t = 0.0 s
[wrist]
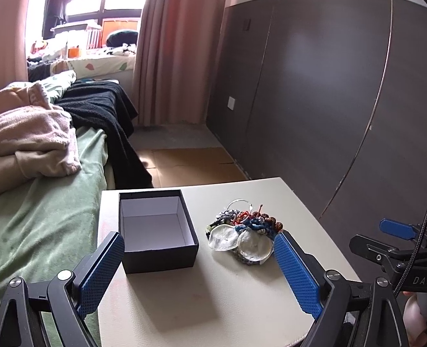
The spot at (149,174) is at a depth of 38.4 inches.
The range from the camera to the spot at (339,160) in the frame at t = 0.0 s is 25.6 inches.
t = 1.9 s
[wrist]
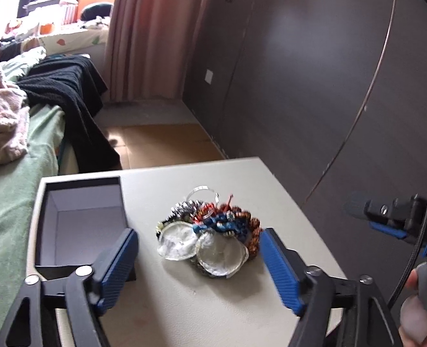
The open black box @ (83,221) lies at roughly 8.4 inches from the camera.
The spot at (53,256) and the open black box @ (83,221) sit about 2.6 inches from each other.
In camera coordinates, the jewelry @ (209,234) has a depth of 8.8 inches.
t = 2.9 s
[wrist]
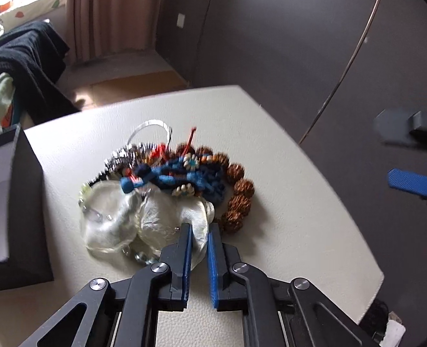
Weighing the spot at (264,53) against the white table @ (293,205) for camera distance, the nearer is the white table @ (293,205).
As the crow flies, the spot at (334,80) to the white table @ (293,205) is 17.9 inches.
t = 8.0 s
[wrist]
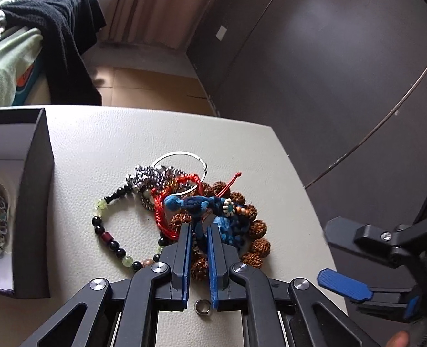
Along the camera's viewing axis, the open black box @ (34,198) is 3.2 inches out.
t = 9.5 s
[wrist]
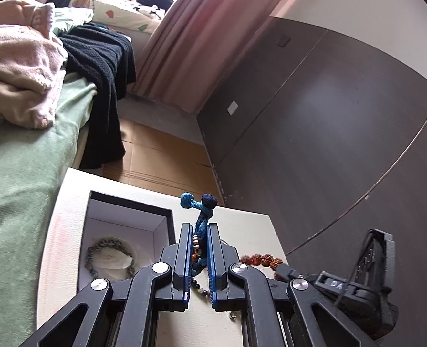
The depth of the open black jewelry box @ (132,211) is 8.6 inches.
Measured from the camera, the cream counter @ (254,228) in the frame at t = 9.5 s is 15.9 inches away.
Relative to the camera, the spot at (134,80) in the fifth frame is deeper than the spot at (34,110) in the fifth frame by 31.0 inches.
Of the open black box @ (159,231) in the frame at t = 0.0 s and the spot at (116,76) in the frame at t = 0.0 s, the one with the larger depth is the spot at (116,76) in the frame at t = 0.0 s.
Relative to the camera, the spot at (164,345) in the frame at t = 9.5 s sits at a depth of 6.1 inches.
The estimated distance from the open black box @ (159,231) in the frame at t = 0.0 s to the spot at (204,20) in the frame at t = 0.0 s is 62.0 inches.
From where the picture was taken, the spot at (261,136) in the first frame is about 43.7 inches away.
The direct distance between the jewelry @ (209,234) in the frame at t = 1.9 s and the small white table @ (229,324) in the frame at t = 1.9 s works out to 4.3 inches.
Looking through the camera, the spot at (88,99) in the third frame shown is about 33.2 inches away.
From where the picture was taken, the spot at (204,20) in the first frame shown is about 47.7 inches away.
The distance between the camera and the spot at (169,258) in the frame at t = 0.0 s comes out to 9.3 inches.
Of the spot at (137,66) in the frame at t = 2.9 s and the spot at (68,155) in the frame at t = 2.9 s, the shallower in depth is the spot at (68,155) in the frame at t = 2.9 s.
